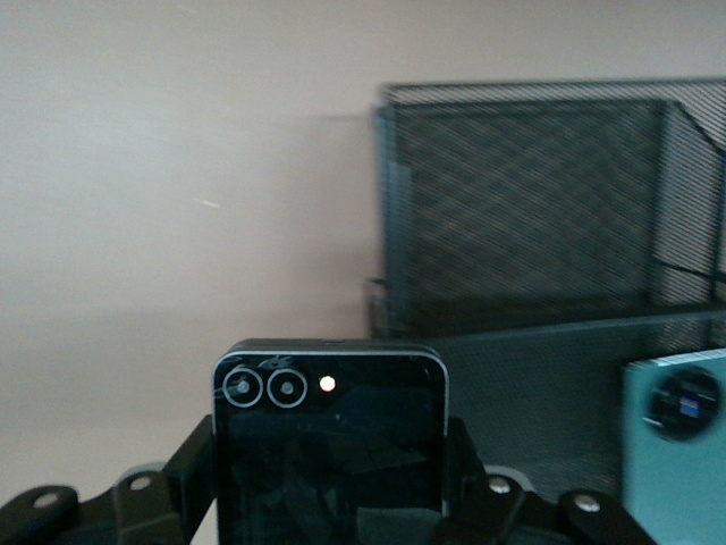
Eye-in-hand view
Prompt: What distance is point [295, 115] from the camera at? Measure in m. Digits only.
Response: 0.335

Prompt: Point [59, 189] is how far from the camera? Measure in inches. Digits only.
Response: 12.9

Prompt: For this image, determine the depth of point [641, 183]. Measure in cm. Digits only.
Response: 36.9

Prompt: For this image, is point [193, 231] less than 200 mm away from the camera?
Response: no

